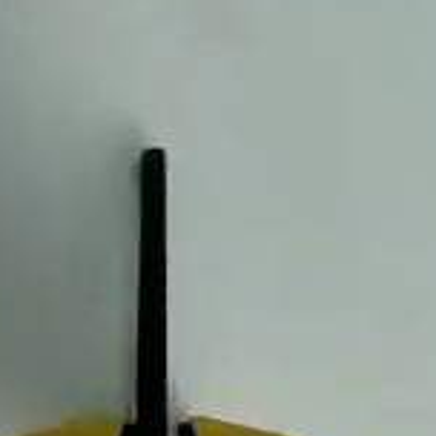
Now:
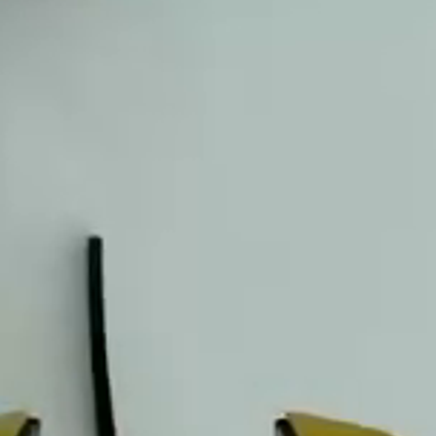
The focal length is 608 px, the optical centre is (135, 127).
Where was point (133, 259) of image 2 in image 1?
[237, 194]
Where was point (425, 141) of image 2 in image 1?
out of view
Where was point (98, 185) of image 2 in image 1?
[193, 56]
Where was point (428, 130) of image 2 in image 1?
out of view
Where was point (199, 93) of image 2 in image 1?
out of view
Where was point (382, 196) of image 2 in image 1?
out of view
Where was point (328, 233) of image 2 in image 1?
out of view
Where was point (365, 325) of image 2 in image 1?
out of view
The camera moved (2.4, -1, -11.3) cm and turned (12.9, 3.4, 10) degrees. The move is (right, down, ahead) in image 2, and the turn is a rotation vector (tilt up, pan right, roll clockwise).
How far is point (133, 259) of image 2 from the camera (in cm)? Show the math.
In image 1: (237, 194)
Lens distortion: small
Corrected for the turn = (237, 194) rotated by (-12.9, -3.4, -10) degrees = (227, 320)
Parallax in x = 227 − 133 = 94 px
Pixels from centre = 227 − 135 = 92 px
Depth = (focal length × move right − pixels from centre × move ahead) / parallax = (608 × 2.4 − 92 × (-11.3)) / 94 = (1459.2 − (-1039.6)) / 94 = 2498.8 / 94 = 26.6 cm
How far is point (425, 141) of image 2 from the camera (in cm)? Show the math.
In image 1: out of view, so can't triangulate
Depth by eye ≈ 32.0 cm
